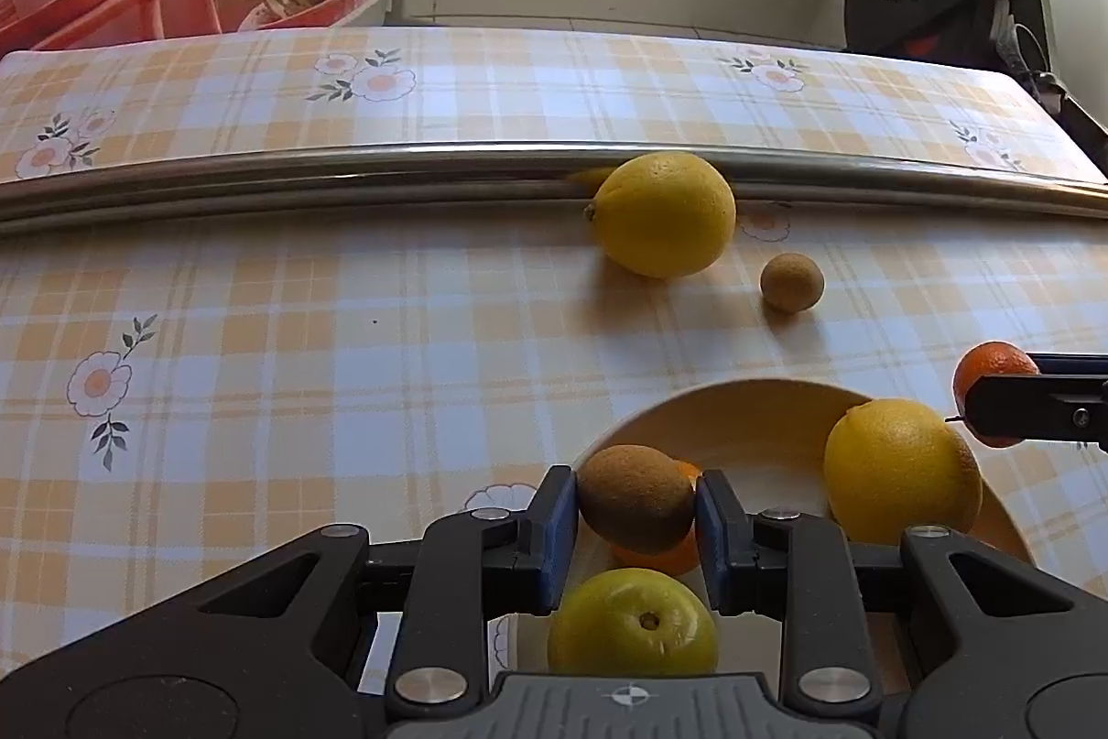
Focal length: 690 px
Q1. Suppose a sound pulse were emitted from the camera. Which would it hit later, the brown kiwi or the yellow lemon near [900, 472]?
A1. the yellow lemon

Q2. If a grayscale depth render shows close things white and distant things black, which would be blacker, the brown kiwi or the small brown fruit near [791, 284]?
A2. the small brown fruit

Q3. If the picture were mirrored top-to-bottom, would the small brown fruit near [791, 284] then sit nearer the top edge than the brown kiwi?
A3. no

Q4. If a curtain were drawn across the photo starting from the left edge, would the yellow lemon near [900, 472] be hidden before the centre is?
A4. no

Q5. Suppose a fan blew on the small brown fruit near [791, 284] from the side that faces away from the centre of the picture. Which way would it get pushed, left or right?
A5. left

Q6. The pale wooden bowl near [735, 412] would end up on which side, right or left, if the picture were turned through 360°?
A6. right

